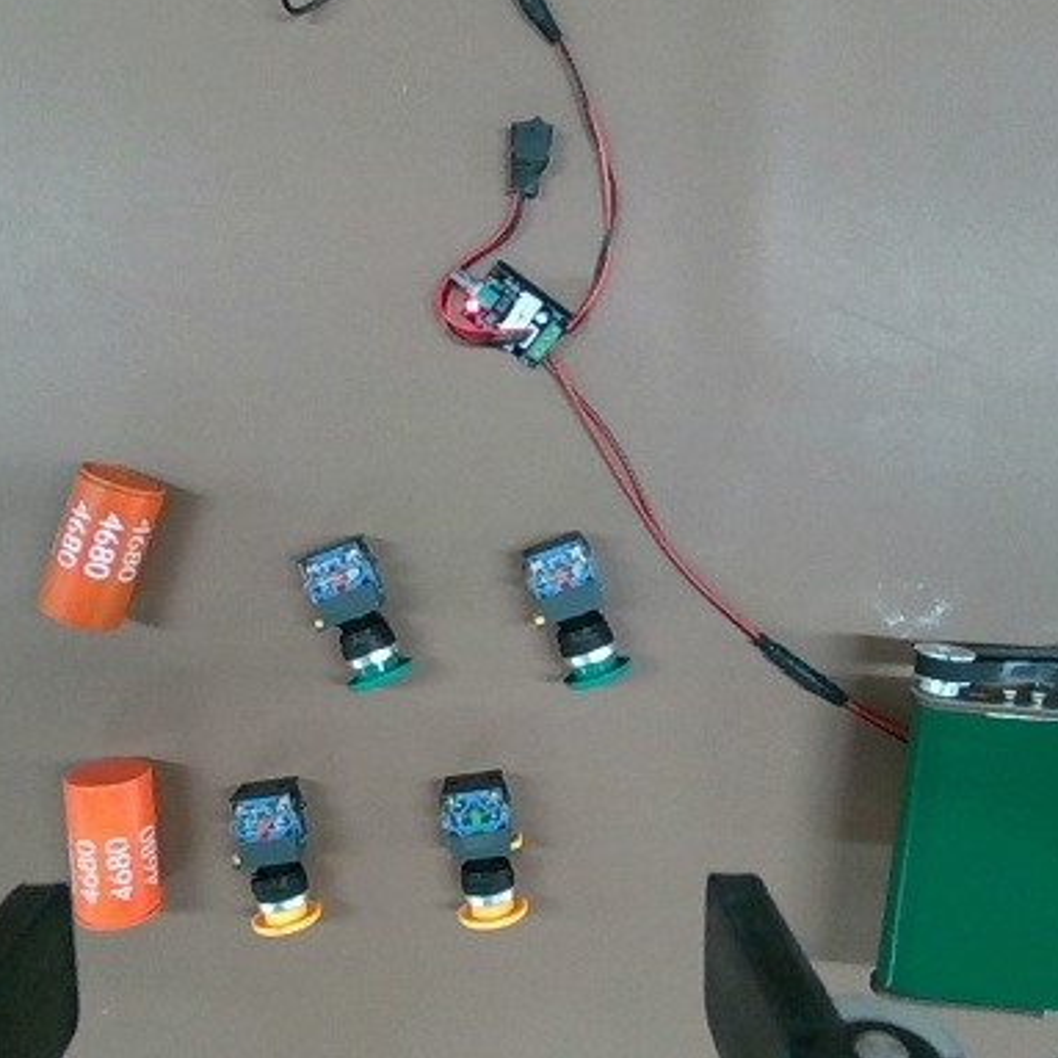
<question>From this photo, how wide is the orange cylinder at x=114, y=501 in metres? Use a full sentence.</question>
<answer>The real-world width of the orange cylinder at x=114, y=501 is close to 0.043 meters.</answer>
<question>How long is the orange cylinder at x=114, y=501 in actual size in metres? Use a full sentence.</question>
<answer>Judging from the image, the orange cylinder at x=114, y=501 is about 0.085 meters long.</answer>
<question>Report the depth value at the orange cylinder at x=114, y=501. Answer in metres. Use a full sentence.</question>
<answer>The estimated depth of the orange cylinder at x=114, y=501 from the camera is 0.544 meters.</answer>
